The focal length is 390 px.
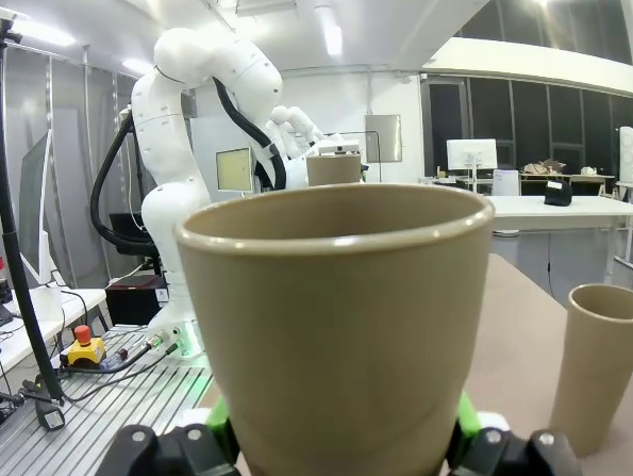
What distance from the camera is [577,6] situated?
4.35 m

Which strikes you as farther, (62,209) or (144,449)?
(62,209)

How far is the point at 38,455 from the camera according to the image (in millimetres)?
469

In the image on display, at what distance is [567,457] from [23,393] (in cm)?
75.9

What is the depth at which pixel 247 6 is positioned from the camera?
315.6cm

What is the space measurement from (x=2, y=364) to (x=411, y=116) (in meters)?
5.51

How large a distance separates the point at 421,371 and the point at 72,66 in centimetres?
467.6

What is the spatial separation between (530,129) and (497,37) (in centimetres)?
153.4

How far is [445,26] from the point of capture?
345.7 cm

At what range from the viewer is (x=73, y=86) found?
3.41m

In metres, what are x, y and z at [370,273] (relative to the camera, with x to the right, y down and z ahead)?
(0.009, 0.006, 0.063)

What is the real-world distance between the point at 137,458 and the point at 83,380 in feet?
2.79

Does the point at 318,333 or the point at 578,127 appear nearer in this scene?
the point at 318,333

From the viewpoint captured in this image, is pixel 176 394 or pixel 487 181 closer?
pixel 176 394

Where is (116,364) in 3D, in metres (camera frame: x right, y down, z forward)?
(-0.468, 0.291, 0.775)

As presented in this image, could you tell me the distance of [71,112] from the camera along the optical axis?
11.259 ft

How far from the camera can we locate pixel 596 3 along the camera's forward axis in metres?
4.24

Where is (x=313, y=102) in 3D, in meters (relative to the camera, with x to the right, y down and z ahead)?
(-0.047, -1.964, 5.328)

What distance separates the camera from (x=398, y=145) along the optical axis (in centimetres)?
529.0

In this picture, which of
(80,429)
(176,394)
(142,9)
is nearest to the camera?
(80,429)

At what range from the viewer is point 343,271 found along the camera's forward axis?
0.207 ft

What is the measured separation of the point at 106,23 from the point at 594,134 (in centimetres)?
701.3

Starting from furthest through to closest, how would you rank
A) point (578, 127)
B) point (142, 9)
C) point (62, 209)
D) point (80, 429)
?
point (578, 127)
point (62, 209)
point (142, 9)
point (80, 429)
